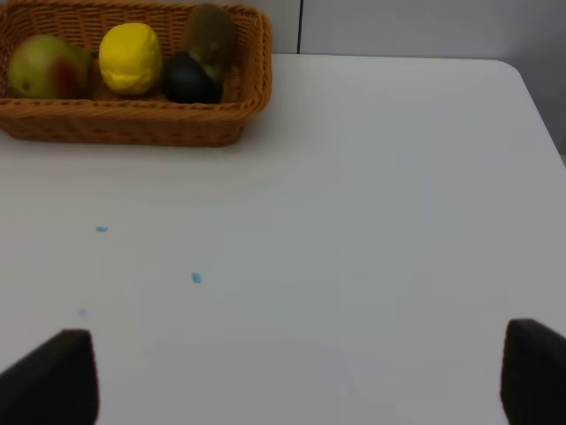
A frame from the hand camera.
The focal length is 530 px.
(1) To bring the lemon to the middle of the view, should the viewport pan right or left?
Solution: left
(2) If the image were rotated by two quarter turns, would the orange-tan basket located at column 104, row 117 sit on the right or left?
Solution: right
(3) Would turning the camera left swing it toward or away from the orange-tan basket located at column 104, row 117?
Solution: toward
